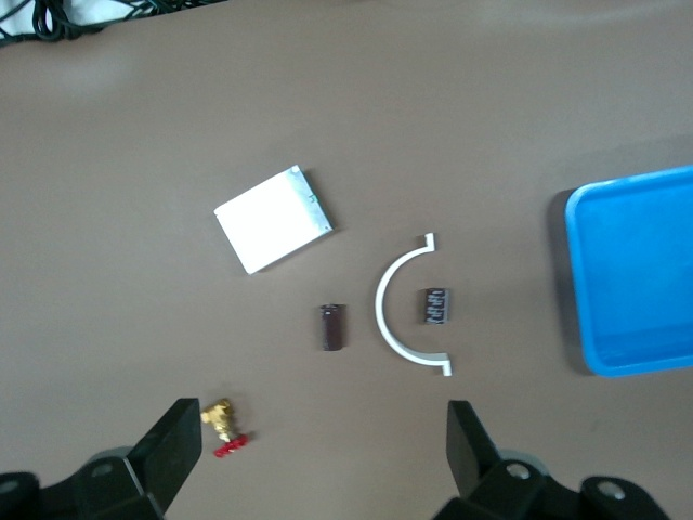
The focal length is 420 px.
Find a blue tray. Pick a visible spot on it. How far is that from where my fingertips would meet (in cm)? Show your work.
Where the fingertips would meet: at (323, 423), depth ~ 16.4 cm
Blue tray: at (629, 224), depth ~ 57.5 cm
Forward = object depth - fingertip depth = 57.5 - 16.4 = 41.1 cm
Right of the fingertips ~ 39.7 cm
Down from the fingertips ~ -11.7 cm
Straight-line distance = sqrt(forward**2 + right**2 + down**2) = sqrt(41.1**2 + 39.7**2 + (-11.7)**2) = 58.3 cm
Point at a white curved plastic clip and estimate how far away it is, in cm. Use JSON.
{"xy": [434, 360], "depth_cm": 58.5}
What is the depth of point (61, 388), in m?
0.635
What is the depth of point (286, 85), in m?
0.584
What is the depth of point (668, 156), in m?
0.567
